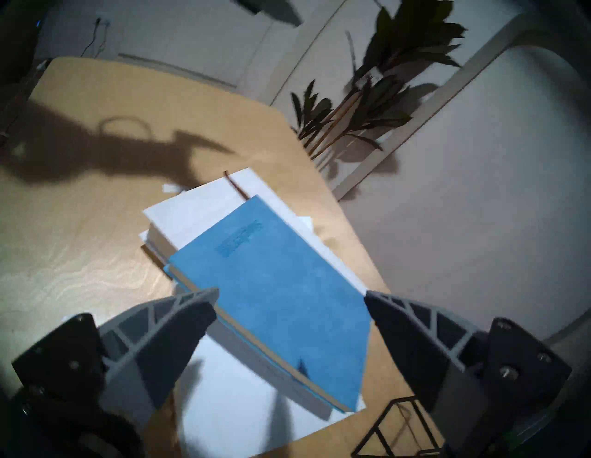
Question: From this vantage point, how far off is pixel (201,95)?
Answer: About 47.3 centimeters.

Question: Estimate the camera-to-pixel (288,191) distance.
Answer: About 44.9 centimeters.

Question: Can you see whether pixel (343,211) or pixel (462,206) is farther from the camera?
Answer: Pixel (343,211).

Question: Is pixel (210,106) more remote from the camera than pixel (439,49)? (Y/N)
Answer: N.

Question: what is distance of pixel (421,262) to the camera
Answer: About 129.1 centimeters.

